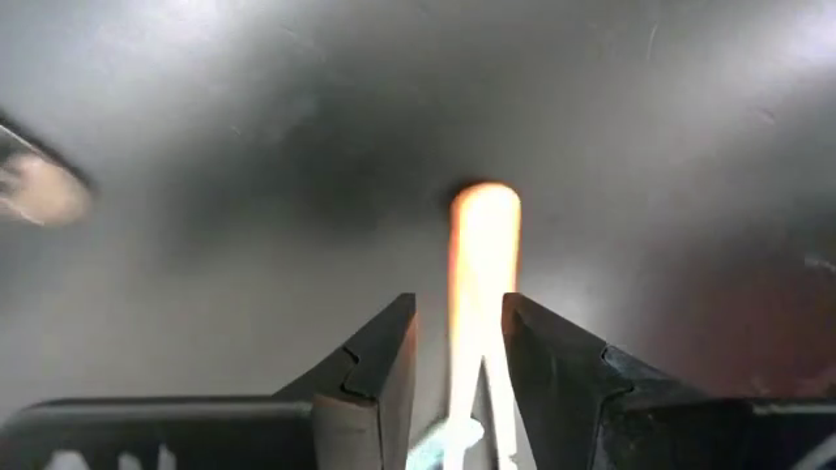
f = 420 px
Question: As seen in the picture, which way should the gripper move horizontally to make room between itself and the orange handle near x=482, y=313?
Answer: left

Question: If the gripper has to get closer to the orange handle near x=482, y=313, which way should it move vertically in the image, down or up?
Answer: down

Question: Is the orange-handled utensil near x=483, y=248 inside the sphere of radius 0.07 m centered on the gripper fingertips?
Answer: yep

